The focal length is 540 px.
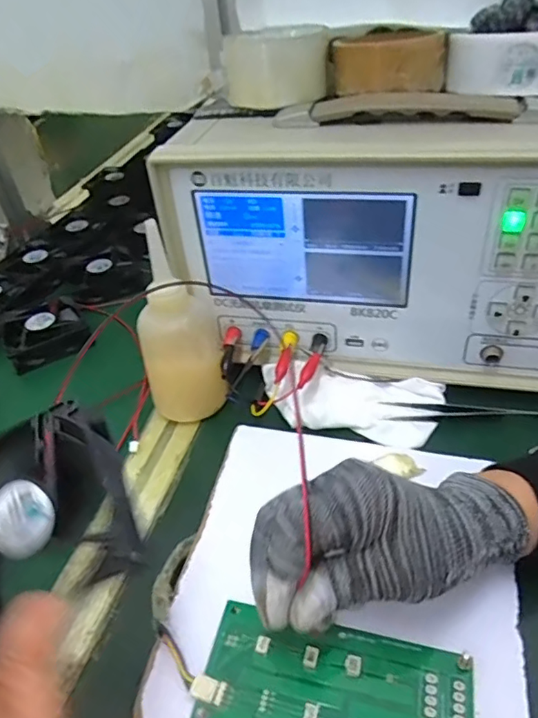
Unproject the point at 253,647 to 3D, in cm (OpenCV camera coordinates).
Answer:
(-0.8, 15.6, 29.1)

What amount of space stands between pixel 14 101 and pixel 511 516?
0.630m

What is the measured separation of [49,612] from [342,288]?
29.6 cm

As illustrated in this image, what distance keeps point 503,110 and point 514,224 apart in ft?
0.261

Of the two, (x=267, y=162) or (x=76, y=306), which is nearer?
(x=267, y=162)

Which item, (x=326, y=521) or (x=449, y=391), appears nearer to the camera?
(x=326, y=521)

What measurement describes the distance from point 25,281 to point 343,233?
1.345 ft

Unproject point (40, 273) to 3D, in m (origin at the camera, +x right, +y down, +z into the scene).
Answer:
(-0.266, -0.100, 0.627)

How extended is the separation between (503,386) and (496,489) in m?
0.149

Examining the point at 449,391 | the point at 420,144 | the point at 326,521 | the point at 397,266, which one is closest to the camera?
the point at 326,521

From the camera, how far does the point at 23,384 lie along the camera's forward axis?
0.523 metres

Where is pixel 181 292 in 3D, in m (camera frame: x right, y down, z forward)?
(-0.065, -0.049, 0.396)

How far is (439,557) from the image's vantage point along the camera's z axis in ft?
0.850

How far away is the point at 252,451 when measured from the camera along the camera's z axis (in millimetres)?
395

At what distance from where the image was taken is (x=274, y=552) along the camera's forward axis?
0.841 feet

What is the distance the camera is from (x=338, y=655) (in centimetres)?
28.5

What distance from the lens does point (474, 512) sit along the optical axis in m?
0.282

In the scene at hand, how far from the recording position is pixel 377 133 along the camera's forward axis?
37.1 cm

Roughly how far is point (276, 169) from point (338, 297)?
0.109m

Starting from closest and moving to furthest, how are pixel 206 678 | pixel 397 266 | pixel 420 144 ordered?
pixel 206 678
pixel 420 144
pixel 397 266

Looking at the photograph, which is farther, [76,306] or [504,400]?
[76,306]

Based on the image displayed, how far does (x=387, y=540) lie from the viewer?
10.15 inches

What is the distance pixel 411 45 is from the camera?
36.9 centimetres
